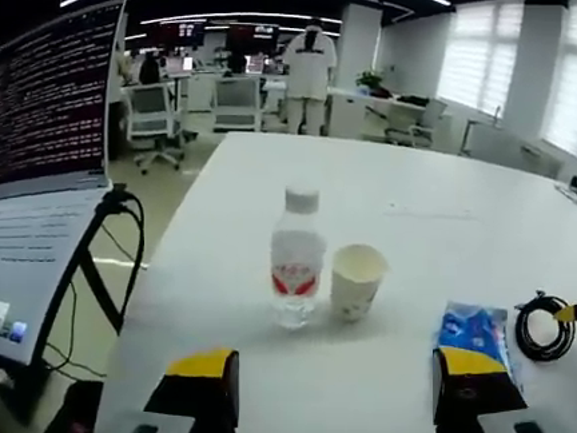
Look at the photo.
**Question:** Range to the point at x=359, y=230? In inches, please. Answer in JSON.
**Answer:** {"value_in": 21.1}

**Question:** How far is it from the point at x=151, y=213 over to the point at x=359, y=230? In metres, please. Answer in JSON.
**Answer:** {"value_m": 1.895}

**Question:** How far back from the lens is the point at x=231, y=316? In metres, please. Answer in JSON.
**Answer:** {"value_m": 0.346}

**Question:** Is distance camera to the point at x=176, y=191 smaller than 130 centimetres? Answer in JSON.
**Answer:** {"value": false}

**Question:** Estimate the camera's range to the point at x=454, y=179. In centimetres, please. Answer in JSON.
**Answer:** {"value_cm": 85.5}

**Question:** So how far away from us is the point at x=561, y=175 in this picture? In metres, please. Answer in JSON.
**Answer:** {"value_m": 1.795}

